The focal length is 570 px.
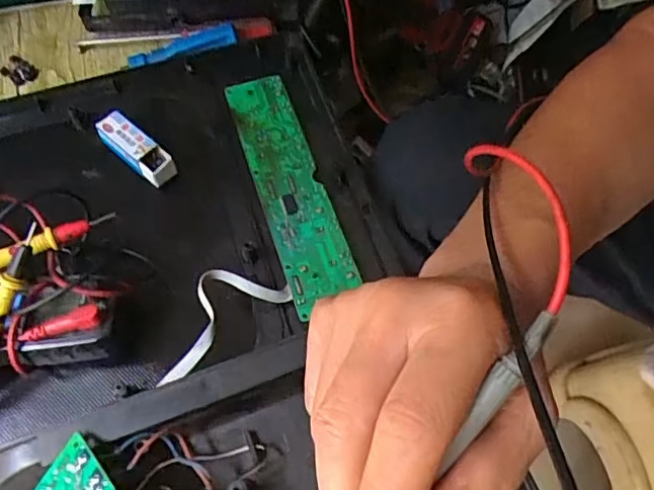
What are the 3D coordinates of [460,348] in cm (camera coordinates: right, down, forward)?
(4.3, 3.4, 18.4)

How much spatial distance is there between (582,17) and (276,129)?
750mm

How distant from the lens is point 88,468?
0.911 ft

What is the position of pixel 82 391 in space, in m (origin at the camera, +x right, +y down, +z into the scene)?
(-0.152, 0.091, 0.354)

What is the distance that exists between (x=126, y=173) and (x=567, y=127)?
1.003 feet

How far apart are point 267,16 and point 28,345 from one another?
1.060ft

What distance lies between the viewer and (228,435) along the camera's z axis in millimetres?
329

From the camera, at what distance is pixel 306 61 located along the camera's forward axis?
1.575 ft

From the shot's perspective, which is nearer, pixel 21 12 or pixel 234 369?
pixel 234 369

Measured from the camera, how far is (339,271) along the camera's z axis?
381 mm

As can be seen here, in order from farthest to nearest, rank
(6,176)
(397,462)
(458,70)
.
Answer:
(458,70) > (6,176) > (397,462)

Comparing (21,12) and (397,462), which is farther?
(21,12)

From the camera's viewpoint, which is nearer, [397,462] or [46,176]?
[397,462]

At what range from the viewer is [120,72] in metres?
0.46

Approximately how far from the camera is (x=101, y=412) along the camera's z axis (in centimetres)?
30.6

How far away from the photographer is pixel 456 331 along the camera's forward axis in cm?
18.8

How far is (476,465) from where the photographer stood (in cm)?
18.8

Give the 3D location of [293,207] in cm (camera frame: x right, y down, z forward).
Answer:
(-2.4, -2.7, 40.5)

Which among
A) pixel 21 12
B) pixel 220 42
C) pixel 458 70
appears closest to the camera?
pixel 220 42

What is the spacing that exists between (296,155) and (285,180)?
0.99 inches

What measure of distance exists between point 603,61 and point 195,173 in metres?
0.28

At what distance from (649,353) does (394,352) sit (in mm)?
532

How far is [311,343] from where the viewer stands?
239 millimetres
